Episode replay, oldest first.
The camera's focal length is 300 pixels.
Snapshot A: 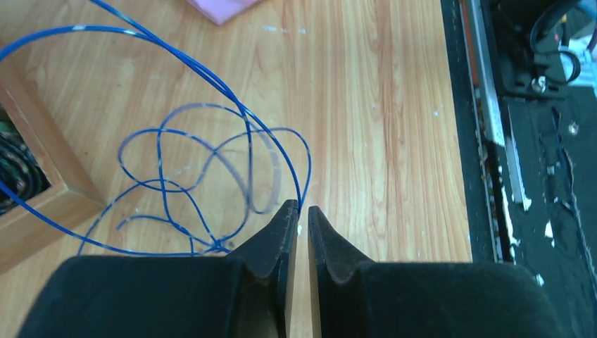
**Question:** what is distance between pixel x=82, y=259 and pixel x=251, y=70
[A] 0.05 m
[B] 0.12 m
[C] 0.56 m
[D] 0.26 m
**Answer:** D

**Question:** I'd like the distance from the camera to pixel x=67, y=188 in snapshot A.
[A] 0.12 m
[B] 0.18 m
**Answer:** B

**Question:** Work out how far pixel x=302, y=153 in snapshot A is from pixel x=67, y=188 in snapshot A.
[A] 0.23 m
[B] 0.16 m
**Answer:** B

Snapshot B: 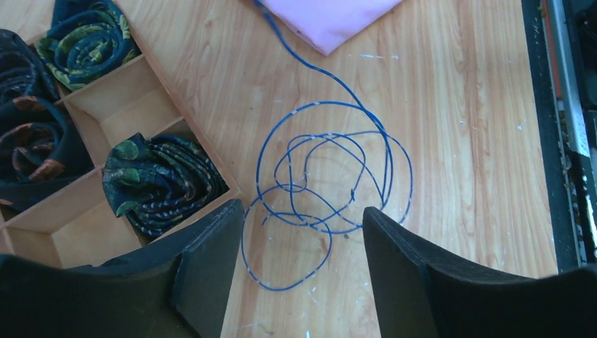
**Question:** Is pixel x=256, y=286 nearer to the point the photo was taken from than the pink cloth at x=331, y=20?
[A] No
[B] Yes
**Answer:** B

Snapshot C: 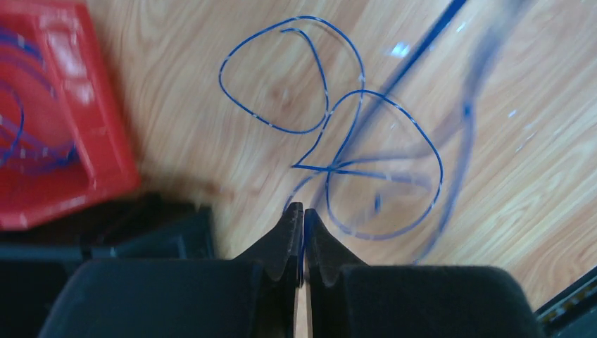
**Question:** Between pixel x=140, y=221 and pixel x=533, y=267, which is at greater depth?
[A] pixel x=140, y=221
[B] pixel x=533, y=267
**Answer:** B

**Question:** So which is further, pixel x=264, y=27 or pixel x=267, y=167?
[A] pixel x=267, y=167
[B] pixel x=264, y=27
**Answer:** A

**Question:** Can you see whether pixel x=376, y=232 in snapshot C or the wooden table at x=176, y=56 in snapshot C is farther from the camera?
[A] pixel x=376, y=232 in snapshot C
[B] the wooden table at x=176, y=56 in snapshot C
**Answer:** A

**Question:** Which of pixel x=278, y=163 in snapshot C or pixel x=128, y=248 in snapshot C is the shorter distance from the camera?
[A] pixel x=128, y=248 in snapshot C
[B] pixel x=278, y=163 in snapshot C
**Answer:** A

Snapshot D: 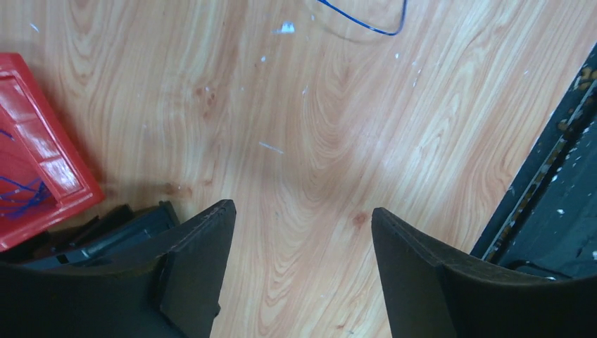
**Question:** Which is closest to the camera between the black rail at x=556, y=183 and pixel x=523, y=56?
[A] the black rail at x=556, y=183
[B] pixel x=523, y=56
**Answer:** B

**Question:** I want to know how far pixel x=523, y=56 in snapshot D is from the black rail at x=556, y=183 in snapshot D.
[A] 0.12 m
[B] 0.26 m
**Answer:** A

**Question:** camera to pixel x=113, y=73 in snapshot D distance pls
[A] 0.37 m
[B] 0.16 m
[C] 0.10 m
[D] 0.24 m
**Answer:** D

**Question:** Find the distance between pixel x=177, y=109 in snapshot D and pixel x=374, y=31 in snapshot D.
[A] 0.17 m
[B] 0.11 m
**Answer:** A

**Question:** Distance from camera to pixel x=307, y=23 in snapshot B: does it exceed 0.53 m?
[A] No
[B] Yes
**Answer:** A

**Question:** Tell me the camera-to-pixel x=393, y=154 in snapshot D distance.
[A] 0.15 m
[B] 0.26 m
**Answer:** B

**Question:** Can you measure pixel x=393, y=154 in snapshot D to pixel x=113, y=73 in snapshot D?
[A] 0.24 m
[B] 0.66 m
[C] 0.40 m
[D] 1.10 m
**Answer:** A

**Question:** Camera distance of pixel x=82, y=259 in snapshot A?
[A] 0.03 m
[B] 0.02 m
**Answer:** A

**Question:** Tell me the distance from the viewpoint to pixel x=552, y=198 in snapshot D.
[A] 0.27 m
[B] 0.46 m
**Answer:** A

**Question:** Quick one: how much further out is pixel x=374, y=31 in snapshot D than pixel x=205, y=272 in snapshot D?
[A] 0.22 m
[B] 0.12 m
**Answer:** B

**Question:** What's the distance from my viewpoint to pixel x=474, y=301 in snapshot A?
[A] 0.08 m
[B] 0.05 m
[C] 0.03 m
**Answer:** C

